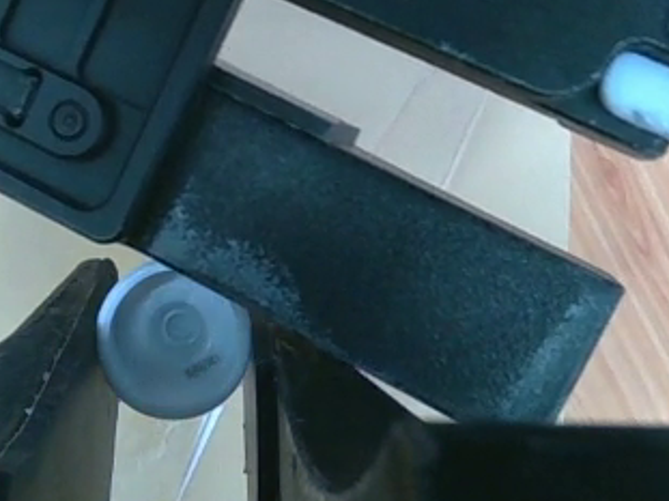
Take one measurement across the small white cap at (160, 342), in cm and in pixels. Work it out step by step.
True size ≈ 2.1 cm
Endpoints: (99, 312), (239, 382)
Size in pixels = √((239 − 99)² + (382 − 312)²) = 157 px
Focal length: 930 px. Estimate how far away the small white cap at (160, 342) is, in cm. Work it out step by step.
Distance from the camera = focal length × true size ÷ size in pixels = 930 × 2.1 ÷ 157 = 12.4 cm
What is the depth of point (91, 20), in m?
0.103
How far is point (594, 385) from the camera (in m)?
0.224
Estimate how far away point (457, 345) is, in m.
0.099
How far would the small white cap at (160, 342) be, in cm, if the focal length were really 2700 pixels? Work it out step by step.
Distance from the camera = focal length × true size ÷ size in pixels = 2700 × 2.1 ÷ 157 = 36.1 cm
